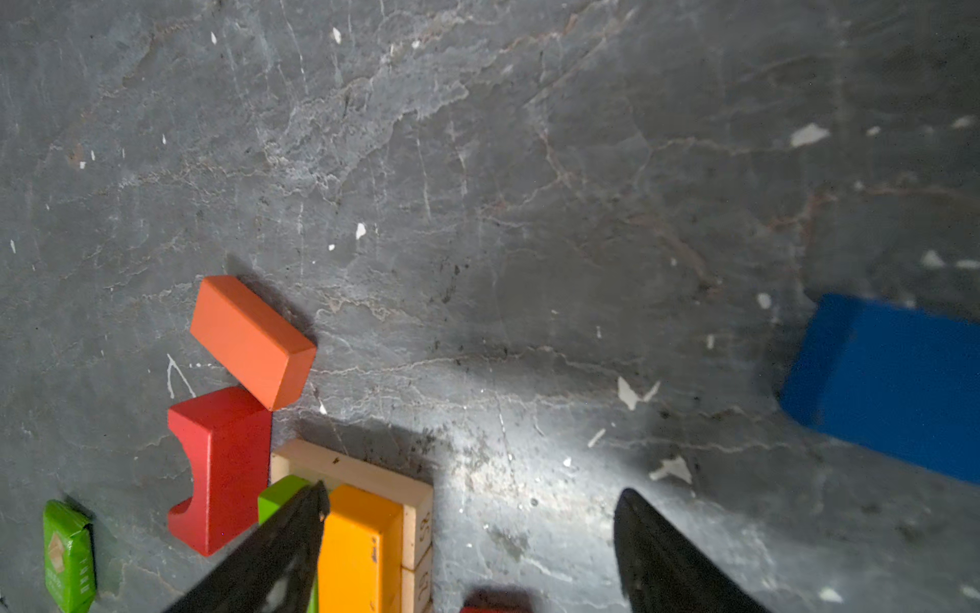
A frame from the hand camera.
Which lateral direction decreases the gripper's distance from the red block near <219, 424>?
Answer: left
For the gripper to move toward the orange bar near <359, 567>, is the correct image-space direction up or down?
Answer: down
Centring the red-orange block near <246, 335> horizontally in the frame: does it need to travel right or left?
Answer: right
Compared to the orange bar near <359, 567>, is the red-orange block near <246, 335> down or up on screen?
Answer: up
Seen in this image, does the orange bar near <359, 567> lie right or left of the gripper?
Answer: left
